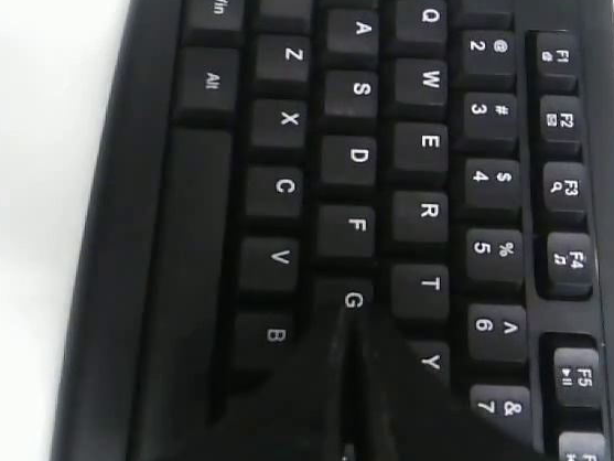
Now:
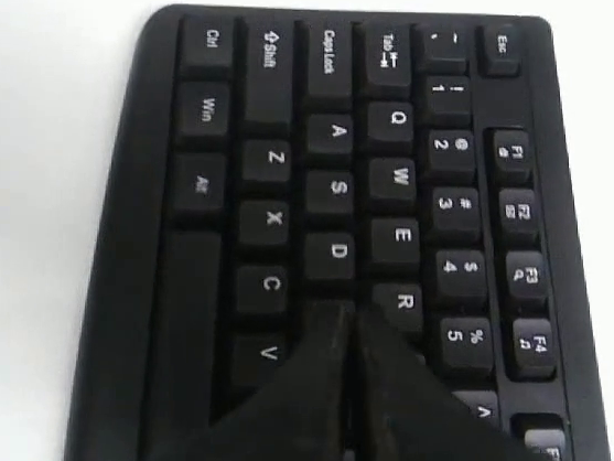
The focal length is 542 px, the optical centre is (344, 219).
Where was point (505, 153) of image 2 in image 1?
[549, 58]
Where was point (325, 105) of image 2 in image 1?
[349, 0]
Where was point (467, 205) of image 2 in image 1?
[504, 112]
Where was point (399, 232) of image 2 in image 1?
[426, 138]
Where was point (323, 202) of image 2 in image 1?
[343, 105]
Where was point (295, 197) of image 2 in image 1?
[313, 101]
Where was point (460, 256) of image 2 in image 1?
[492, 166]
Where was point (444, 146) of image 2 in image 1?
[481, 47]
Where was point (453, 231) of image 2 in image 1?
[486, 139]
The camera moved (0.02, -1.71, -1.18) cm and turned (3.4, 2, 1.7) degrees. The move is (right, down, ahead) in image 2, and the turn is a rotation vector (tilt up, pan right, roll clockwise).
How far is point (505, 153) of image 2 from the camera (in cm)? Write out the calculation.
In image 1: (549, 58)
Lens distortion: small
Without the rotation = (549, 58) rotated by (-3.4, -2, -1.7) degrees = (520, 89)
Disparity in y = 89 - 153 = -64 px
Pixels from centre = 89 - 219 = -130 px
Depth = (focal length × move down - pixels from centre × move ahead) / disparity = (542 × (-1.71) - (-130) × (-1.18)) / (-64) = (-926.82 - 153.4) / (-64) = -1080.22 / (-64) = 16.9 cm
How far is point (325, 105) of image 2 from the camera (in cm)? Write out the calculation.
In image 1: (349, 0)
Lens distortion: small
Without the rotation = (349, 0) rotated by (-3.4, -2, -1.7) degrees = (324, 37)
Disparity in y = 37 - 105 = -68 px
Pixels from centre = 37 - 219 = -182 px
Depth = (focal length × move down - pixels from centre × move ahead) / disparity = (542 × (-1.71) - (-182) × (-1.18)) / (-68) = (-926.82 - 214.76) / (-68) = -1141.58 / (-68) = 16.8 cm
